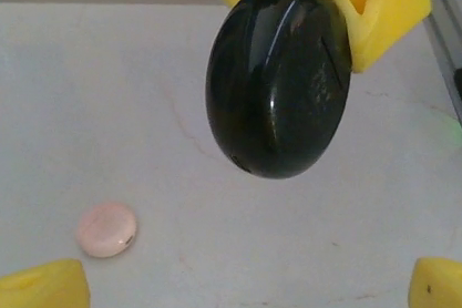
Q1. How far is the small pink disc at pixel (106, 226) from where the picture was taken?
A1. Looks like 359 mm.

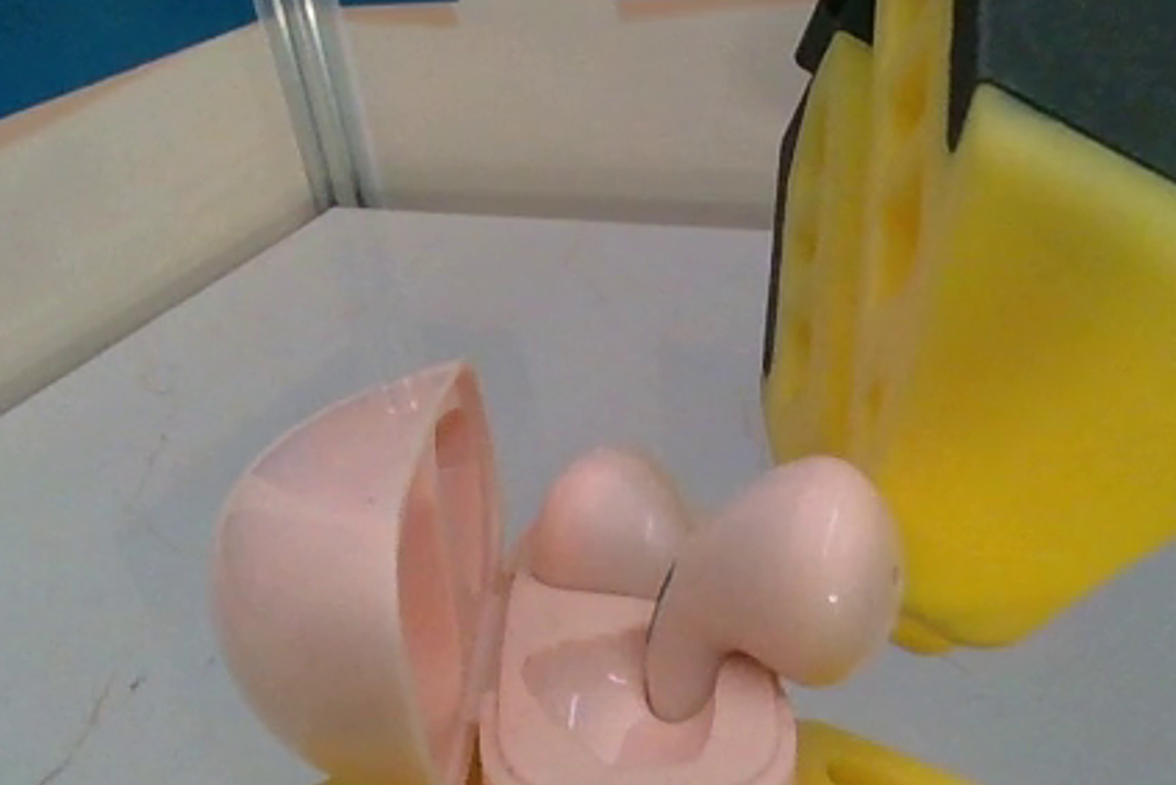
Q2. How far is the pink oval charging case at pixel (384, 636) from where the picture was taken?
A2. Looks like 62 mm.

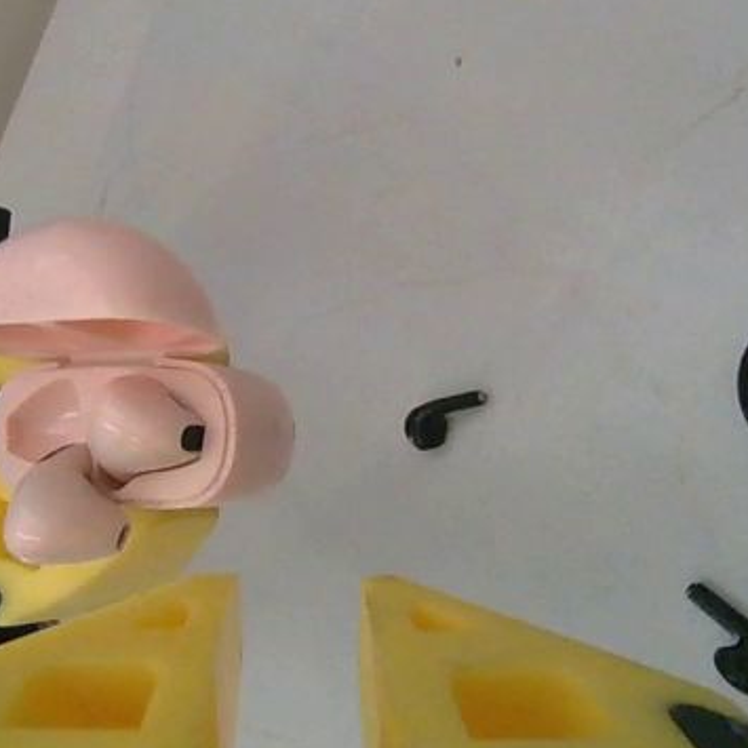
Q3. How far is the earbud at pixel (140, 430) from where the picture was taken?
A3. Looks like 107 mm.

